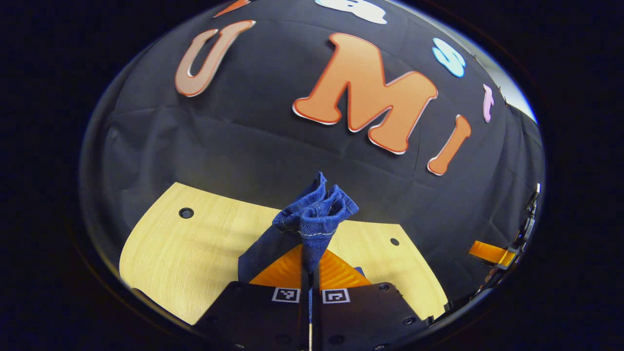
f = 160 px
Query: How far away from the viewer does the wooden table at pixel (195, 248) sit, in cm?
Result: 32.2 centimetres
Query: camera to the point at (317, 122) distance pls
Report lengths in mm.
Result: 390 millimetres
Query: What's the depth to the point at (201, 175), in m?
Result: 0.502 metres
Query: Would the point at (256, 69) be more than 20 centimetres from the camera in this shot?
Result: yes
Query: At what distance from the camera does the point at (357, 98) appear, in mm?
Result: 340 millimetres
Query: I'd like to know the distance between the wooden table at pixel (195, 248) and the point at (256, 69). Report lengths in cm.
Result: 58.8 centimetres
